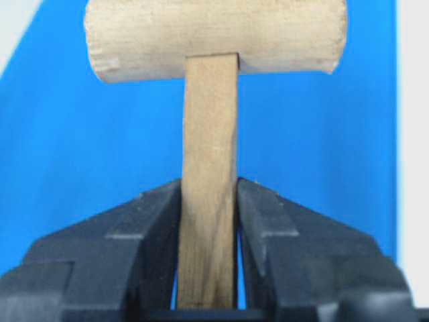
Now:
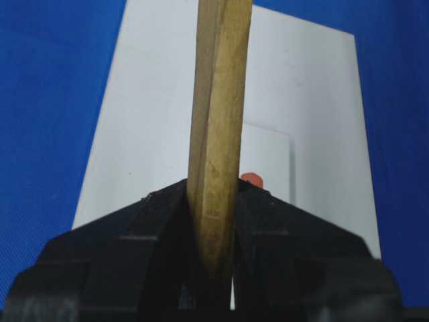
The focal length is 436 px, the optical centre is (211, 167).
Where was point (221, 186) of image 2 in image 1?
moved
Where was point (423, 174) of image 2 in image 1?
out of view
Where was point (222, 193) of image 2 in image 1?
moved
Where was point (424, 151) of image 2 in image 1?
out of view
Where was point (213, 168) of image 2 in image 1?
moved
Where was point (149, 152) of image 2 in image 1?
out of view
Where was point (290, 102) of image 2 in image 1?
out of view
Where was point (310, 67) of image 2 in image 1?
out of view
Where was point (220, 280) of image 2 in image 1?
moved
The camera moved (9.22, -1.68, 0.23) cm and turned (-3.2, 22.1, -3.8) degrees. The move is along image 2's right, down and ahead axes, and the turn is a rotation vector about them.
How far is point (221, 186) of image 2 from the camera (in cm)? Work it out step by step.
In image 1: it moved, so can't triangulate
Estimated depth ~ 12.1 cm
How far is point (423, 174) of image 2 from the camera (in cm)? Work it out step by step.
In image 1: out of view, so can't triangulate
Estimated depth ~ 37.4 cm
